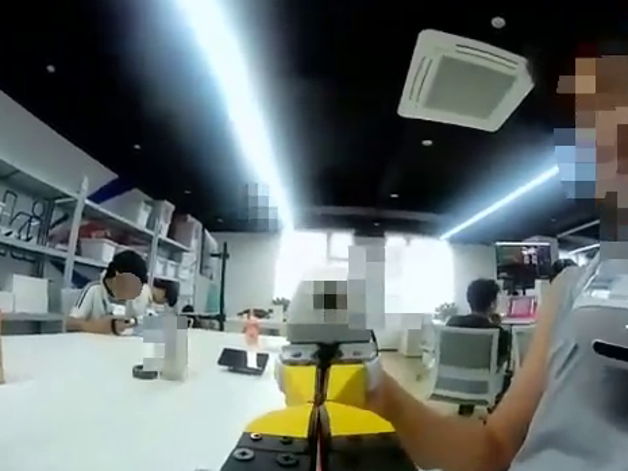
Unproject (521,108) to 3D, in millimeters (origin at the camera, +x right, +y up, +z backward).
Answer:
(1798, 1215, -1853)

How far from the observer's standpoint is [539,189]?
3.258m

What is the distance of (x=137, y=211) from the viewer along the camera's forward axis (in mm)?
3197

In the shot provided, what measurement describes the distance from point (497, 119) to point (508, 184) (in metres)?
1.758

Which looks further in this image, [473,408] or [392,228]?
[392,228]

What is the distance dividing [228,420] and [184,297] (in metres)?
4.426

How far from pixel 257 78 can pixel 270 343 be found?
6.443 feet

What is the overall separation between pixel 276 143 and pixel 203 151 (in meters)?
0.879

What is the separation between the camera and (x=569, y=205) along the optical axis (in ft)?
11.294

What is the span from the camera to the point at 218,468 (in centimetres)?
27.6

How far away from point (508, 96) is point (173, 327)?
8.140 ft

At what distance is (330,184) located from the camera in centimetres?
391.6

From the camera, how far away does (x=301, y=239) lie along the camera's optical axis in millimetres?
5216

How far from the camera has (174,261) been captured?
4.276 metres

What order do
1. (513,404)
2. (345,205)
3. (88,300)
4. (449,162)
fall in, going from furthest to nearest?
(345,205) > (449,162) > (88,300) > (513,404)

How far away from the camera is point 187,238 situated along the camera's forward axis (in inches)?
178.00

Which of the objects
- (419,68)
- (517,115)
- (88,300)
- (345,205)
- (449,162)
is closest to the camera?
(88,300)

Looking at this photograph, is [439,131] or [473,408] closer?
[473,408]

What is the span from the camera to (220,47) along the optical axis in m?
1.556

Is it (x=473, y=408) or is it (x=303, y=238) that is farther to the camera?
(x=303, y=238)

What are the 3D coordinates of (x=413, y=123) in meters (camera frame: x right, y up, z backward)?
(0.927, 1.097, -2.466)

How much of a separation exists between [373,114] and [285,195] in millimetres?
2159

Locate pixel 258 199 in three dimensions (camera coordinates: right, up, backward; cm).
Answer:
(-86.1, 57.8, -438.0)
